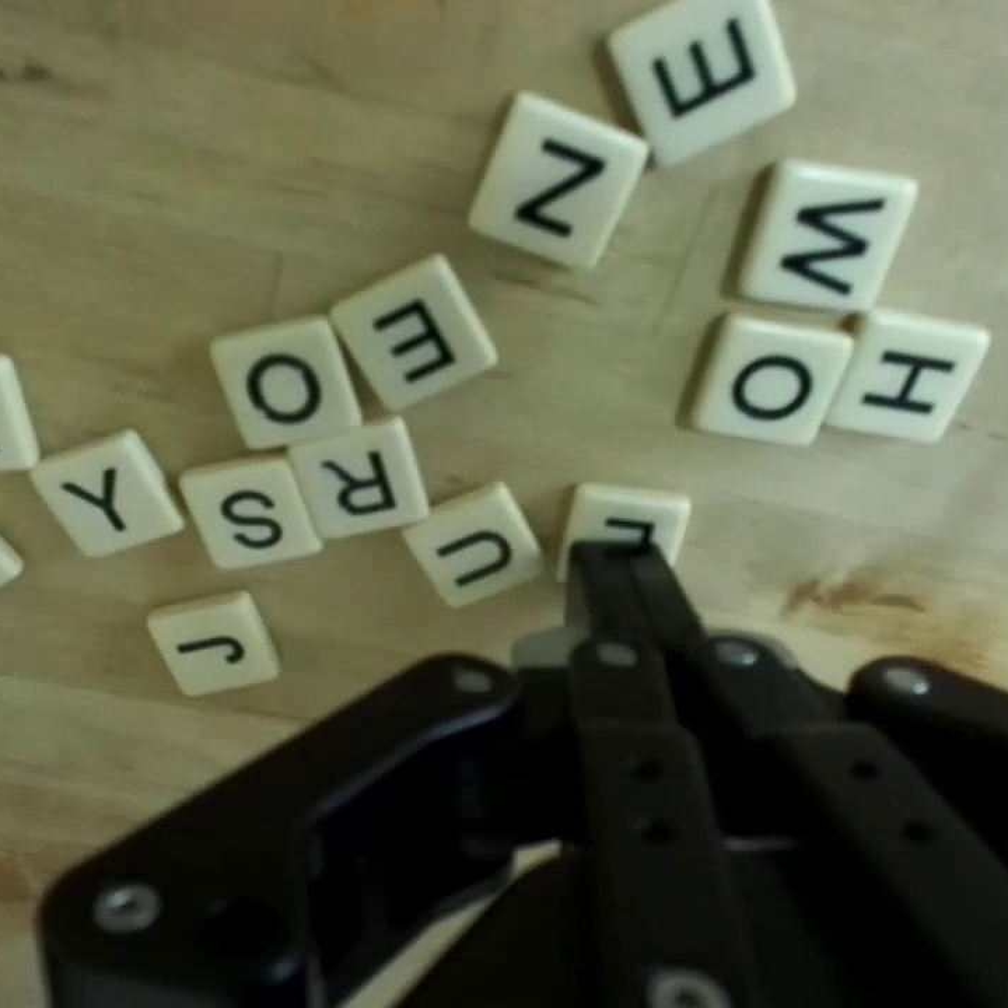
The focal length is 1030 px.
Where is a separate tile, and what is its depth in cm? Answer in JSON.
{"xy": [837, 212], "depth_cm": 13.6}
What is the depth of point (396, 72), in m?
0.13
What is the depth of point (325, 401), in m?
0.15
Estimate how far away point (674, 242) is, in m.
0.14
